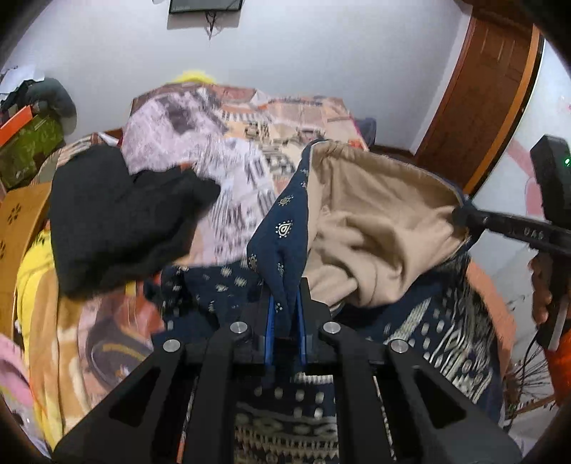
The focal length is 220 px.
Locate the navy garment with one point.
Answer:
(285,228)

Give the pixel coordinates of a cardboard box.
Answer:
[21,213]

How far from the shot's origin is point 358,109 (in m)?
1.499

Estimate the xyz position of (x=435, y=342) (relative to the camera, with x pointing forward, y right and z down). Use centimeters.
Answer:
(17.5, 16.5, 12.3)

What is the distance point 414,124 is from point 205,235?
2.250 meters

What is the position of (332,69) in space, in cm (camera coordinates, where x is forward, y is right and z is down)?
(118.3, 32.1, -109.9)

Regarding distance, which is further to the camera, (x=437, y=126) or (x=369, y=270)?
(x=437, y=126)

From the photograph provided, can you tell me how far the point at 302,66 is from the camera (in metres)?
1.133

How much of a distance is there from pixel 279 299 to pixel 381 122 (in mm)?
2021

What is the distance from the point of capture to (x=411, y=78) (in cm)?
131.0

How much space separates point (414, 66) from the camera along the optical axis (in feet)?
3.957

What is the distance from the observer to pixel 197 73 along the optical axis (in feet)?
3.222

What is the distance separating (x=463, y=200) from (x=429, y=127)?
86.58 inches

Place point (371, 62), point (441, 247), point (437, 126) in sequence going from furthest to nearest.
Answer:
point (437, 126) → point (371, 62) → point (441, 247)

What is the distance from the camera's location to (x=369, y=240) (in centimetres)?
16.7

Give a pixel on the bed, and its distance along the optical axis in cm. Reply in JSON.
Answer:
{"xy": [303, 106], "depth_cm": 63.7}

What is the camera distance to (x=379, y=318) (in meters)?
0.204

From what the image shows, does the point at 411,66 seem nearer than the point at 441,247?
No

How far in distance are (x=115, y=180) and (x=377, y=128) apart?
1.979 m

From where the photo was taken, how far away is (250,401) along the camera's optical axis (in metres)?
0.158
